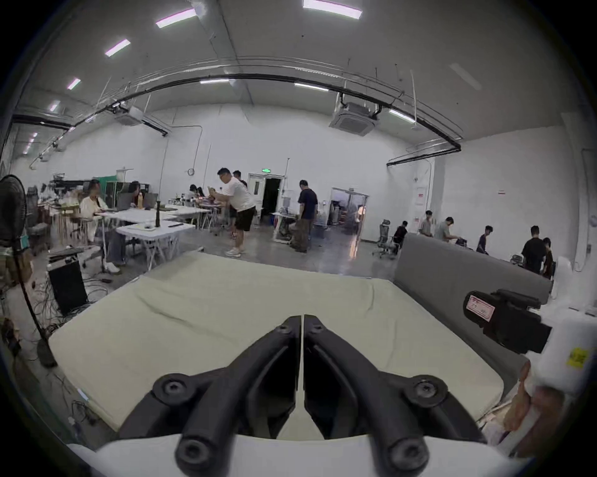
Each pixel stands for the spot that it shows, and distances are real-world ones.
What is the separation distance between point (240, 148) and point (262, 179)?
5.558ft

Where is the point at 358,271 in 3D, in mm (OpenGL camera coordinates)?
(1216, -664, -3454)

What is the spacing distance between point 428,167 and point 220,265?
8.899 m

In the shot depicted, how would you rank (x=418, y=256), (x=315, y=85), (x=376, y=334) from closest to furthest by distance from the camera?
1. (x=376, y=334)
2. (x=418, y=256)
3. (x=315, y=85)

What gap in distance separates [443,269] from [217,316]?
141.5cm

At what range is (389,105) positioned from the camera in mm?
2830

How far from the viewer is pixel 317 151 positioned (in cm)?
679.6

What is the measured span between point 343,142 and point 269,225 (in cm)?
484.2

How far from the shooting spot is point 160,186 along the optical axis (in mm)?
6492

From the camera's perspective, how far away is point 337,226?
793.7 centimetres

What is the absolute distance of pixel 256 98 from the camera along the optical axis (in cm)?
568.0

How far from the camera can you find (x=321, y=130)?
21.672ft

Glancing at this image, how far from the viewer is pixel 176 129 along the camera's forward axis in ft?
19.729

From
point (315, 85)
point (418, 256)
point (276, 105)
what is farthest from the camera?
point (276, 105)

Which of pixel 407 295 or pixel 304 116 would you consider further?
pixel 304 116

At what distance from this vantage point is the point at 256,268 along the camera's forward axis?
55.72 inches

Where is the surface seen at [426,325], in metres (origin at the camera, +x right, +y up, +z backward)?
(0.785, -0.533, -0.824)

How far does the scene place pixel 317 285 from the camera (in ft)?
4.179

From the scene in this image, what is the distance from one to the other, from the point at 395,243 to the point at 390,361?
531.7 cm

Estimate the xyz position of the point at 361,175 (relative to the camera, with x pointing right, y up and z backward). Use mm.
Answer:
(2733, 2766, -7119)

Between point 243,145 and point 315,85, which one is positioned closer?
point 315,85

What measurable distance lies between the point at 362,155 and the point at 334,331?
7.866 meters

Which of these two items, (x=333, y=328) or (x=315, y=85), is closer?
(x=333, y=328)
